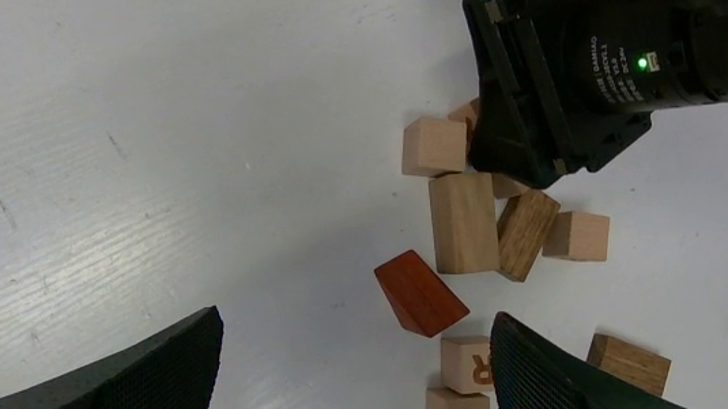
> In this photo, would you say the red-brown block at pixel column 418, row 294 is down or up from the lettered cube at pixel column 467, row 366? Format: JSON
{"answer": "up"}
> Quick check: if the gripper pushes 300 mm straight ahead, do the fingertips stop short of the darker brick at pixel column 524, row 235? Format: JSON
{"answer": false}
> The lettered cube at pixel column 467, row 366 stays where it is. Does the darker brick at pixel column 524, row 235 need to move up or down in the image to get there? Format: JSON
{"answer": "down"}
> Holding the camera still, in which sideways direction must the darker brick at pixel column 524, row 235 be moved to be centred in the image? Format: JSON
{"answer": "left"}
> To get the long pale brick at pixel column 464, row 220 to the lettered cube at pixel column 467, row 366, which way does it have to go in the frame: down or up? Format: JSON
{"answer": "down"}
> which way from the gripper is the lettered cube at pixel column 467, row 366 in the image, left or right? Format: JSON
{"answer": "right"}
> are your jaws left of the long pale brick at pixel column 464, row 220? Format: JSON
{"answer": true}
> In the image, does the red-brown block at pixel column 418, row 294 appear to the left of the gripper? Format: JSON
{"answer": false}
